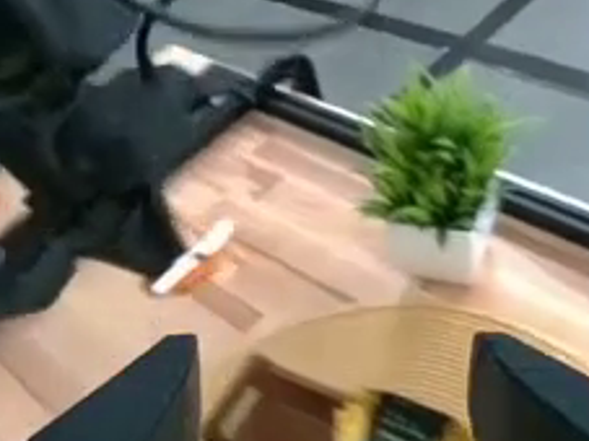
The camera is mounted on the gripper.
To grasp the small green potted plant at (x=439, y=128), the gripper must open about 3.2 in.
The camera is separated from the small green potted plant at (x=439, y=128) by 22.0 in.
